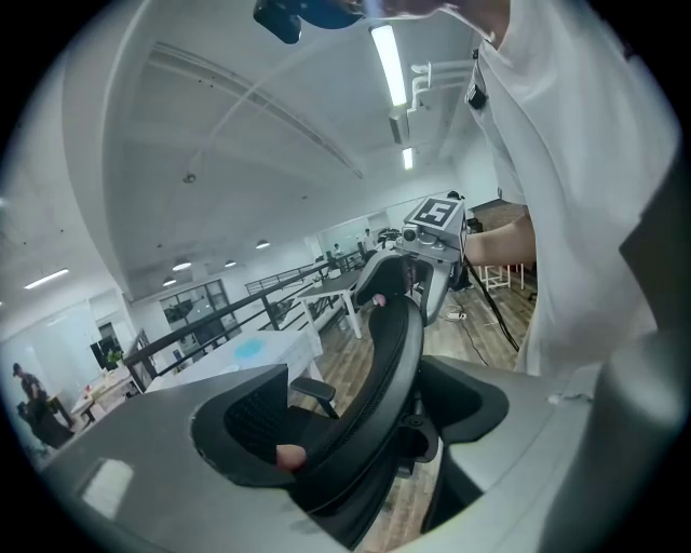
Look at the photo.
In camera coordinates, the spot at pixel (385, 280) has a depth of 24 cm.
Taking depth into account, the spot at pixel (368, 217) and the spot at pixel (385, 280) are 539 cm apart.
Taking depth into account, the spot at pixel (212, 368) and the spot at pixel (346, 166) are 467 cm apart.
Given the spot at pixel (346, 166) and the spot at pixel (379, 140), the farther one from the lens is the spot at pixel (346, 166).
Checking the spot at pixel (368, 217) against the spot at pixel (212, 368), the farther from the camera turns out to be the spot at pixel (368, 217).
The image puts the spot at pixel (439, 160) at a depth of 389 cm.
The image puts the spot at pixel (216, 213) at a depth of 363 cm.
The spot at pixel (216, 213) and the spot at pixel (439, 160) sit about 658 cm from each other.
